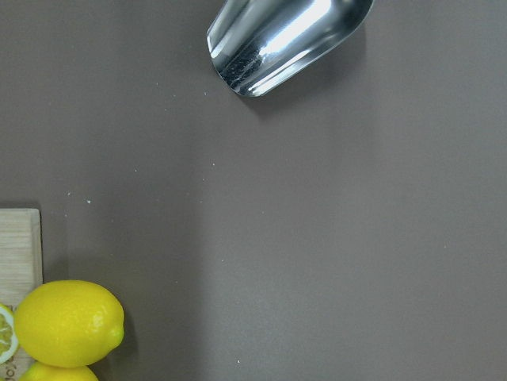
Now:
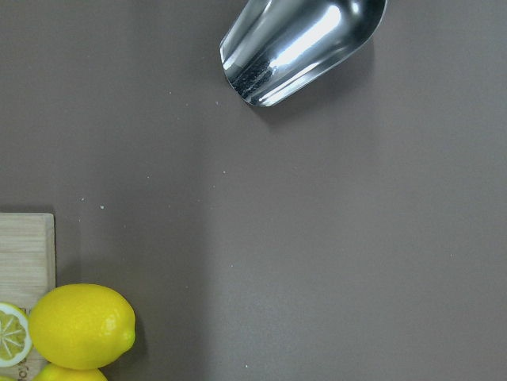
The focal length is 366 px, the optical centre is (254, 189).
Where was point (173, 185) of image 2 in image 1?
[161, 178]
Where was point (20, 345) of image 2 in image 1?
[7, 343]
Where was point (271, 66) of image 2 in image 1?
[260, 54]
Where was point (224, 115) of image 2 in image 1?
[213, 106]
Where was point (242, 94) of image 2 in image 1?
[230, 84]
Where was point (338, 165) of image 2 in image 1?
[330, 156]
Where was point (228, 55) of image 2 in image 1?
[215, 43]
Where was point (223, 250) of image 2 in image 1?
[214, 244]
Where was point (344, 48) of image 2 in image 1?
[335, 35]
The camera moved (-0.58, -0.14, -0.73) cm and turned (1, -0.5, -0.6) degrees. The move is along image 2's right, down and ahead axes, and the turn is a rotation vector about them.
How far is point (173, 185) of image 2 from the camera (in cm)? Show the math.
In image 1: (161, 178)
Lens distortion: small
With the camera's turn undone = (161, 178) rotated by (-1, 0.5, 0.6) degrees = (165, 183)
Disparity in x = 165 - 173 = -8 px, too small to triangulate
Depth by eye ≈ 34.3 cm
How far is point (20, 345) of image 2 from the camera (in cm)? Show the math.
In image 1: (7, 343)
Lens distortion: small
With the camera's turn undone = (7, 343) rotated by (-1, 0.5, 0.6) degrees = (8, 347)
Disparity in x = 8 - 20 = -12 px
Pixels from centre = 8 - 254 = -246 px
Depth = (focal length × move right - pixels from centre × move ahead) / disparity = (366 × (-0.58) - (-246) × (-0.73)) / (-12) = (-212.28 - 179.58) / (-12) = -391.86 / (-12) = 32.7 cm
